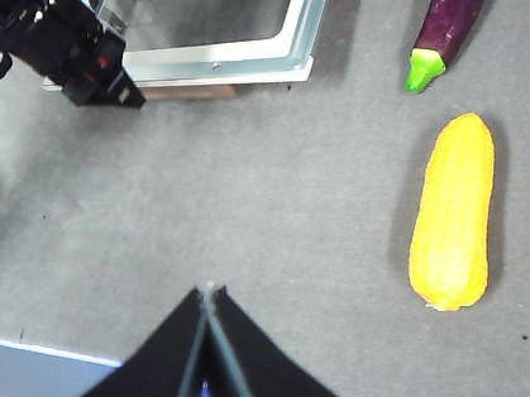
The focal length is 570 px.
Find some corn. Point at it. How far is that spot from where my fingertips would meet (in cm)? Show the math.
Where the fingertips would meet: pixel (211, 300), depth ~ 13.4 cm
Corn: pixel (448, 245), depth ~ 34.9 cm
Forward = object depth - fingertip depth = 34.9 - 13.4 = 21.5 cm
Right of the fingertips ~ 14.4 cm
Down from the fingertips ~ 0.8 cm
Distance = sqrt(forward**2 + right**2 + down**2) = sqrt(21.5**2 + 14.4**2 + 0.8**2) = 25.9 cm
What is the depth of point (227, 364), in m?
0.098
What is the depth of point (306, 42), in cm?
46.2
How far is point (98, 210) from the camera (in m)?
0.550
